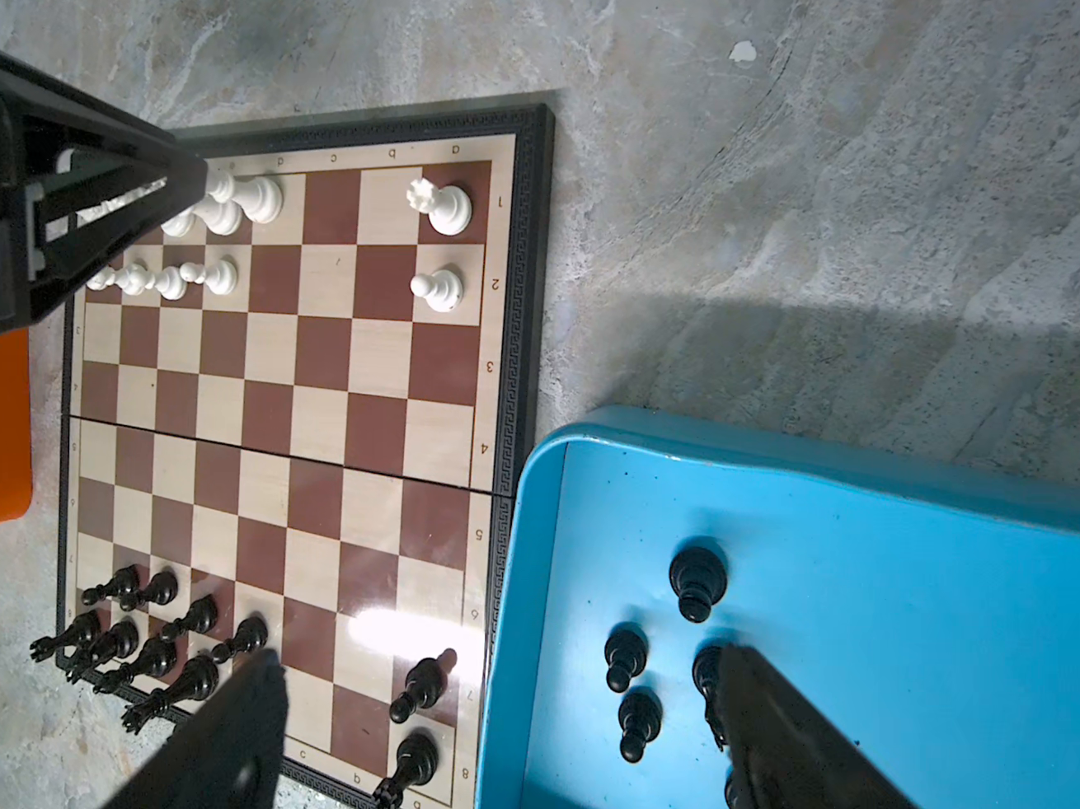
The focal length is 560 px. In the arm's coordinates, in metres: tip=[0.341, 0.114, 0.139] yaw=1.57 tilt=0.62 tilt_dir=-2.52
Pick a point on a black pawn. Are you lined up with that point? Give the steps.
Black pawn: at (700, 583)
Where the gripper would land if lowered straight down: (624, 511)
Gap right in the picture ≈ 0.027 m
Gap up in the picture ≈ -0.016 m
Picture right, in the arm's axes = (cos(yaw), sin(yaw)) = (cos(1.57), sin(1.57)) = (0.001, 1.000)
Picture up, in the arm's axes = (-sin(yaw), cos(yaw)) = (-1.000, 0.001)
Move = gap right · picture right + gap up · picture up = 0.027 · (0.001, 1.000) + (-0.016) · (-1.000, 0.001) = (0.016, 0.027) m
New position = tip + move = (0.341, 0.114) + (0.016, 0.027) = (0.357, 0.141) m
Length of the move = √(0.016² + 0.027²) = 0.031 m
Lined up (within 0.02 m)? 0.031 ≥ 0.02, so no
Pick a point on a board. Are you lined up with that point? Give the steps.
Board: at (298, 432)
Where the gripper would land if lowered straight down: (624, 511)
Gap right in the picture ≈ -0.148 m
Gap up in the picture ≈ 0.024 m
Picture right, in the arm's axes = (cos(yaw), sin(yaw)) = (cos(1.57), sin(1.57)) = (0.001, 1.000)
Picture up, in the arm's axes = (-sin(yaw), cos(yaw)) = (-1.000, 0.001)
Move = gap right · picture right + gap up · picture up = -0.148 · (0.001, 1.000) + 0.024 · (-1.000, 0.001) = (-0.024, -0.148) m
New position = tip + move = (0.341, 0.114) + (-0.024, -0.148) = (0.317, -0.034) m
Length of the move = √((-0.024)² + (-0.148)²) = 0.150 m
Lined up (within 0.02 m)? 0.150 ≥ 0.02, so no
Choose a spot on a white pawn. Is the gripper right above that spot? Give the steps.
White pawn: at (447, 206)
Where the gripper would land if lowered straight down: (624, 511)
Gap right in the picture ≈ -0.064 m
Gap up in the picture ≈ 0.111 m
Picture right, in the arm's axes = (cos(yaw), sin(yaw)) = (cos(1.57), sin(1.57)) = (0.001, 1.000)
Picture up, in the arm's axes = (-sin(yaw), cos(yaw)) = (-1.000, 0.001)
Move = gap right · picture right + gap up · picture up = -0.064 · (0.001, 1.000) + 0.111 · (-1.000, 0.001) = (-0.111, -0.064) m
New position = tip + move = (0.341, 0.114) + (-0.111, -0.064) = (0.230, 0.050) m
Length of the move = √((-0.111)² + (-0.064)²) = 0.128 m
Lined up (within 0.02 m)? 0.128 ≥ 0.02, so no
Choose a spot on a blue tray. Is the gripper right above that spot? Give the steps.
Blue tray: at (1013, 631)
Where the gripper would land if lowered straight down: (624, 511)
Gap right in the picture ≈ 0.117 m
Gap up in the picture ≈ -0.025 m
Picture right, in the arm's axes = (cos(yaw), sin(yaw)) = (cos(1.57), sin(1.57)) = (0.001, 1.000)
Picture up, in the arm's axes = (-sin(yaw), cos(yaw)) = (-1.000, 0.001)
Move = gap right · picture right + gap up · picture up = 0.117 · (0.001, 1.000) + (-0.025) · (-1.000, 0.001) = (0.025, 0.117) m
New position = tip + move = (0.341, 0.114) + (0.025, 0.117) = (0.366, 0.231) m
Length of the move = √(0.025² + 0.117²) = 0.120 m
Lined up (within 0.02 m)? 0.120 ≥ 0.02, so no
